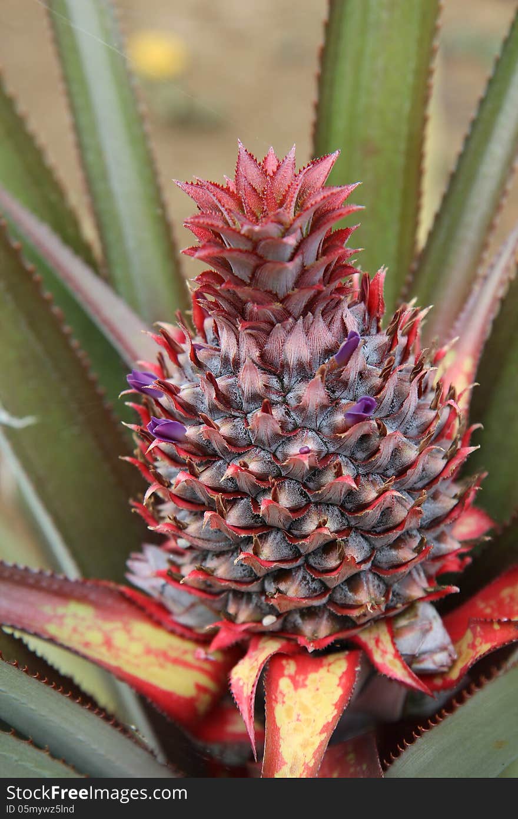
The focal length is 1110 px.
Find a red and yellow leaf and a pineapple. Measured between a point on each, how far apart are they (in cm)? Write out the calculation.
Red and yellow leaf: pixel (304, 709), depth ≈ 29.8 cm
Pineapple: pixel (296, 426), depth ≈ 29.7 cm
Gap across the image ≈ 7.6 cm
Depth gap = 29.8 − 29.7 = 0.1 cm
Total distance = √(gap across the image² + depth gap²) = √(7.6² + 0.1²) = 7.6 cm
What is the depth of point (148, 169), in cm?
42.5
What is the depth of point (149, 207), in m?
0.426
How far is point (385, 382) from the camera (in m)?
0.303
